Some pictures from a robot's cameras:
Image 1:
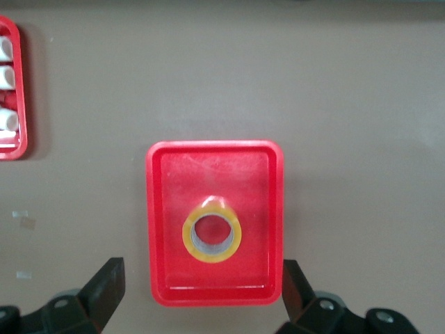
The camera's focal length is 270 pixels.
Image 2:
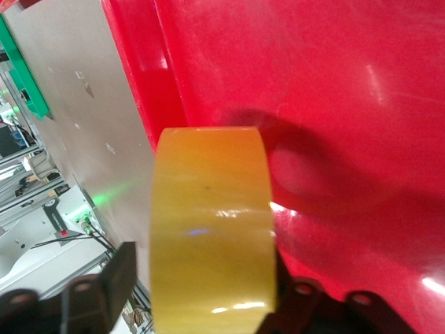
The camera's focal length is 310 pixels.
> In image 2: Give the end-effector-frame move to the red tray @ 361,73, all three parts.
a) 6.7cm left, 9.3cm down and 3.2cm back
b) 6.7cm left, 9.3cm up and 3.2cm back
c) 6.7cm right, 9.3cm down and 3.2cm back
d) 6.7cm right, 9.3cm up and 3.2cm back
d
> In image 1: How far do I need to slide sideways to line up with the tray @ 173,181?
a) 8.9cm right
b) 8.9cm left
b
